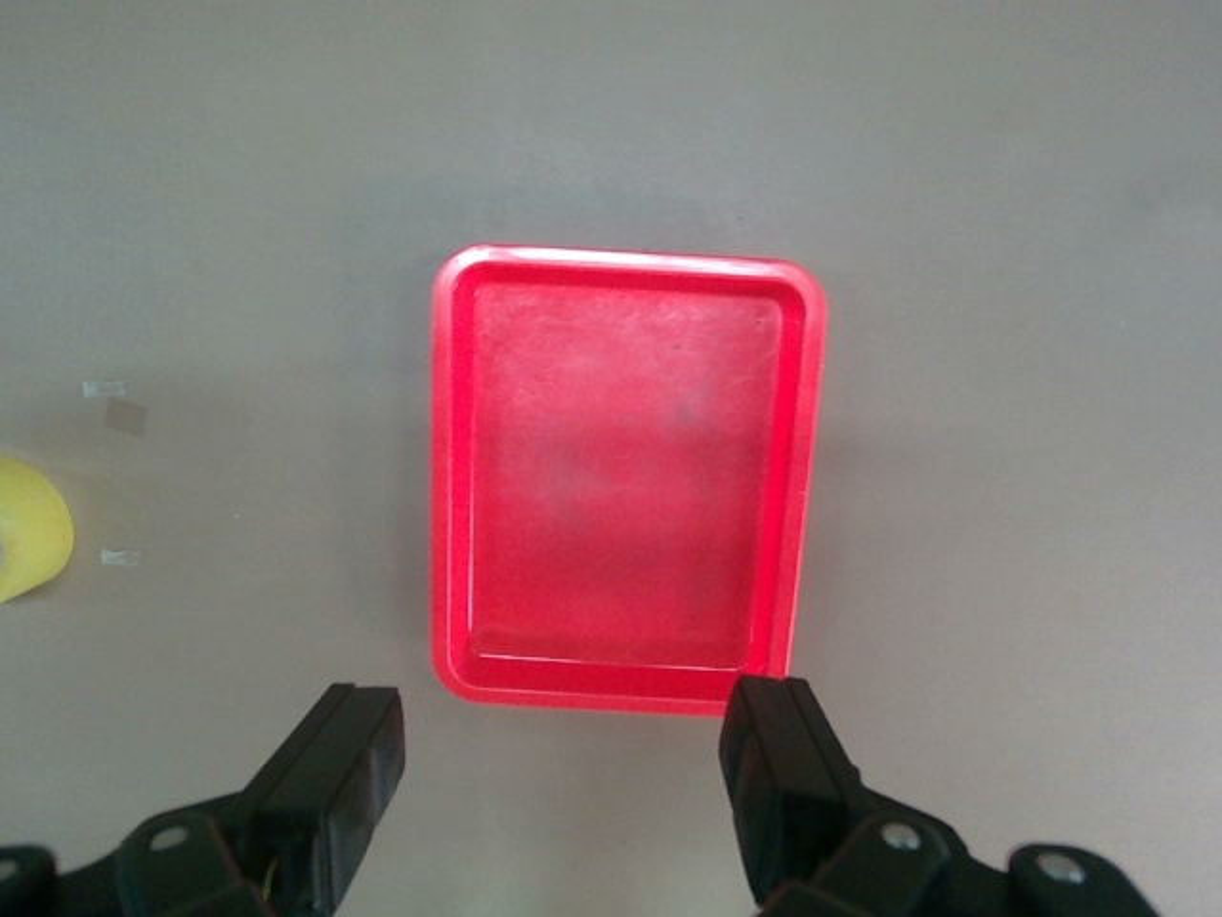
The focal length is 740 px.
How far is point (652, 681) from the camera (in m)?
0.567
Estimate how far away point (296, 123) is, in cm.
50.8
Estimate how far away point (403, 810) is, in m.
0.611
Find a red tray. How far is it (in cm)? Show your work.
Position in the image: (625, 396)
Edges: (608, 707), (632, 255)
Size in pixels = √((632 − 608)² + (707 − 255)²) = 453 px
Physical size ≈ 33.0 cm
Depth = focal length × physical size / size in pixels = 740 × 33.0 / 453 = 53.9 cm
